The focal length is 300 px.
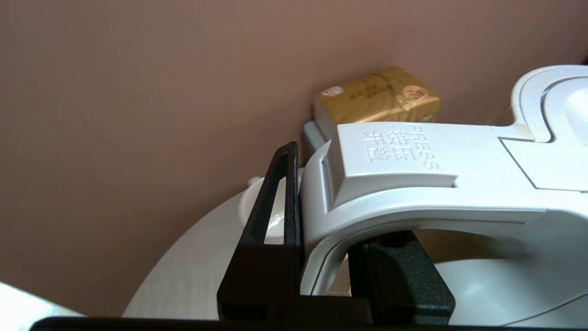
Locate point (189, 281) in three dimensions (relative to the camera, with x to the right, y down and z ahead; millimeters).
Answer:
(-156, 162, 437)

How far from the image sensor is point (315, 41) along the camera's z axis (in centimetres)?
39.0

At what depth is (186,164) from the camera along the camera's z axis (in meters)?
0.458

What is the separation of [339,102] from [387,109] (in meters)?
0.060

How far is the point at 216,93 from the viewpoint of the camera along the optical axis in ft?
1.292

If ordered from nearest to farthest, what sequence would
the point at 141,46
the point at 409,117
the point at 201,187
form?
the point at 141,46
the point at 409,117
the point at 201,187

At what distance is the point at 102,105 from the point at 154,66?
79 millimetres

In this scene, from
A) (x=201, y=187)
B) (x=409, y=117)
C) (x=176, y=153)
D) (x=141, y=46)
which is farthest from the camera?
(x=201, y=187)

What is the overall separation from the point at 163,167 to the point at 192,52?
0.603 ft

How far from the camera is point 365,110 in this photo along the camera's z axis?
375 mm

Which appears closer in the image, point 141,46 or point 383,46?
point 141,46

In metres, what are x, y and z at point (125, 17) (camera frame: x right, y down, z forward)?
(-0.172, -0.153, 0.300)

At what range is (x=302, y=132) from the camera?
47.8 centimetres

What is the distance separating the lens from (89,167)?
40.5cm

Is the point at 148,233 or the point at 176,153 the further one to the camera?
the point at 148,233

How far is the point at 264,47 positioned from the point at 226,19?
0.056 meters

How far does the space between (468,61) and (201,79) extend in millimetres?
439

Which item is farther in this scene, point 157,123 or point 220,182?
point 220,182

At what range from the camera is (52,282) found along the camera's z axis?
0.545m

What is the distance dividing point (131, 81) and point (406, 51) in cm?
37.9

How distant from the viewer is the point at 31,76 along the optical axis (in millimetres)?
308

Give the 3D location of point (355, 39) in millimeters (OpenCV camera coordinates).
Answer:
(79, -177, 408)

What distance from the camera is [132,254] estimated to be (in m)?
0.559
